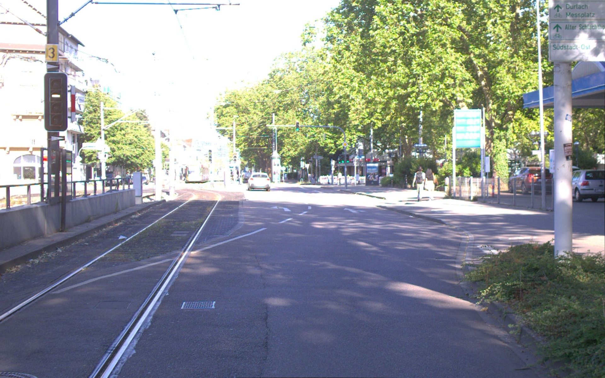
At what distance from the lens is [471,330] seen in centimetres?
1076

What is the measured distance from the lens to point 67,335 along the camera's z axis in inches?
402

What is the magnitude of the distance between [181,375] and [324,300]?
498cm

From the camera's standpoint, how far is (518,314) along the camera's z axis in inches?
429

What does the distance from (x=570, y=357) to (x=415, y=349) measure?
1847 millimetres

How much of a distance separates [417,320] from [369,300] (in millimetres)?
1756

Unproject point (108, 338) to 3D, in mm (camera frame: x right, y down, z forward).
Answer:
(-1791, 1418, 10079)

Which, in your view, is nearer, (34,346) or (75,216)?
(34,346)

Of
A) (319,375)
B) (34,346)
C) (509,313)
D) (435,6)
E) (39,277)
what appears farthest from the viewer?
(435,6)

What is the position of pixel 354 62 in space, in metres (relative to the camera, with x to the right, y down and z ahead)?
(3.42, -7.82, 69.08)

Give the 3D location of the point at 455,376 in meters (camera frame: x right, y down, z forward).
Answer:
(1.19, 1.47, 8.32)

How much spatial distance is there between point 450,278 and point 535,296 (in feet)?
16.0

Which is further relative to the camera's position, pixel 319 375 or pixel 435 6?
pixel 435 6

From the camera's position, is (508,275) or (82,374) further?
(508,275)

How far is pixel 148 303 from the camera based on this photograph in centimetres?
1287

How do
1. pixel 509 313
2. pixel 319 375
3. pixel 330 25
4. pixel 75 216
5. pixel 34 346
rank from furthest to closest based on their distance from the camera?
pixel 330 25
pixel 75 216
pixel 509 313
pixel 34 346
pixel 319 375

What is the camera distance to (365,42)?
6847cm

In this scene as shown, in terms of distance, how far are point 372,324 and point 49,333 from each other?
3203mm

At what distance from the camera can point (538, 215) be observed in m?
34.0

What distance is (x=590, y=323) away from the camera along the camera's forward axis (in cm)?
832

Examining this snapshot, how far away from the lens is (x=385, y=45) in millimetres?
68178

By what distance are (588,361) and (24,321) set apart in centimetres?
617

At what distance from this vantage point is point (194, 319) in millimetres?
11313
